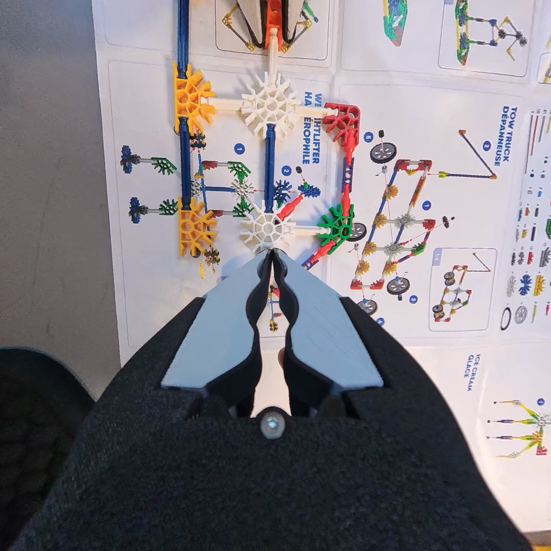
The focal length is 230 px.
Quick one: how much further out is the spot at 263,384 than the spot at 145,186?
[A] 12.7 cm [B] 2.8 cm [C] 4.7 cm [D] 7.7 cm
B
Could you estimate how far the spot at 476,134 is from the camera?
[A] 29.7 cm [B] 9.4 cm [C] 52.8 cm [D] 16.7 cm
D
Which object lies further away from the lens, the spot at 207,73 or the spot at 485,141?
[A] the spot at 207,73 [B] the spot at 485,141
B
the camera and the spot at 138,342 more than 7.7 cm apart?
[A] No [B] Yes
B
how far away is the spot at 360,69 from the camera in this shot
[A] 15.2 cm [B] 26.2 cm
A
Length of the straight line joining the spot at 138,342 and the spot at 263,384?
[A] 9.5 cm [B] 18.9 cm
A
